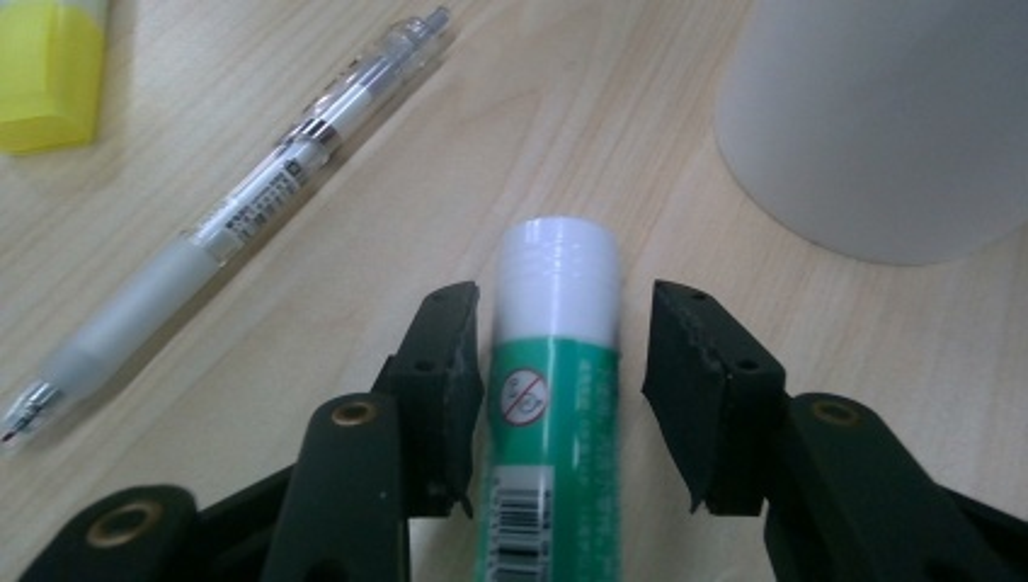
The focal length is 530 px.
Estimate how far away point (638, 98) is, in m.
0.150
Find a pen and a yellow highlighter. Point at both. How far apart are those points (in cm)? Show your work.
Pen: at (88, 357), depth ≈ 10.8 cm
Yellow highlighter: at (52, 30), depth ≈ 14.0 cm
Gap in the image plane ≈ 9.1 cm
Depth gap = 14.0 - 10.8 = 3.2 cm
Total distance = sqrt(gap in the image plane^2 + depth gap^2) = sqrt(9.1^2 + 3.2^2) = 9.6 cm
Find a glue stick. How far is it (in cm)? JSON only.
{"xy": [551, 539], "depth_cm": 7.6}
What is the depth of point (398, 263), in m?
0.128
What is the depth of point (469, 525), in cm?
9.6
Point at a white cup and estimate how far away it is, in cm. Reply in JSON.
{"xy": [871, 100], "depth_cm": 9.7}
